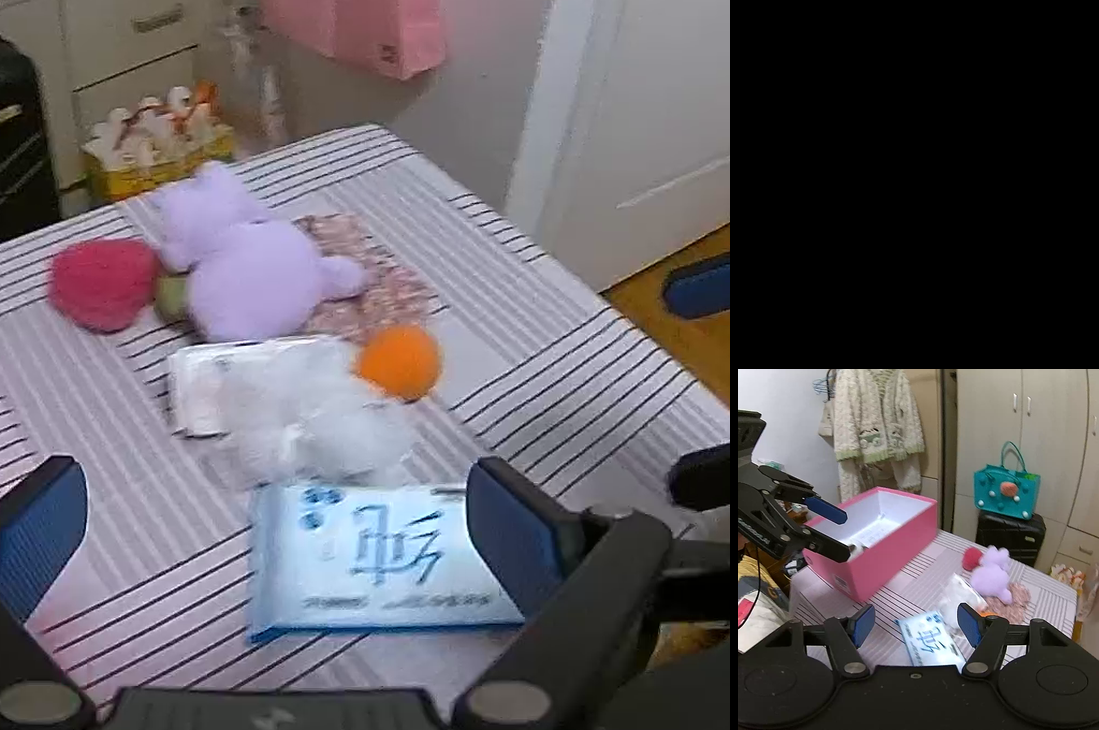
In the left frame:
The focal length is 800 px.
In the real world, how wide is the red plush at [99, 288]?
6.3 centimeters

